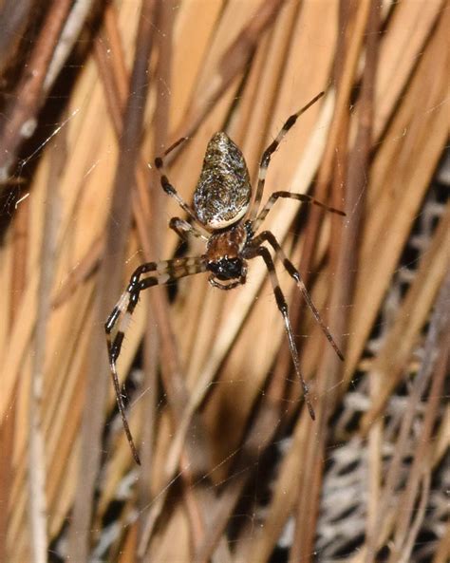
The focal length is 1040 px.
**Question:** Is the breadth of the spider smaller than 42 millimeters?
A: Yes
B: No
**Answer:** A

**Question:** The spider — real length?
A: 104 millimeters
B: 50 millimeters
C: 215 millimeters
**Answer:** B

